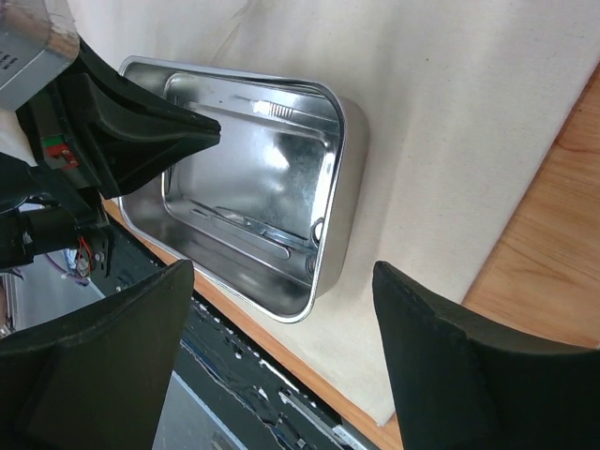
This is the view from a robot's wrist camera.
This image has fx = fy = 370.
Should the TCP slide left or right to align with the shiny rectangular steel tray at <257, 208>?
Pretty sure it's left.
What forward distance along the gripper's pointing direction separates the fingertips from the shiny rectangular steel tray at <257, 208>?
That'd be 12.7 centimeters.
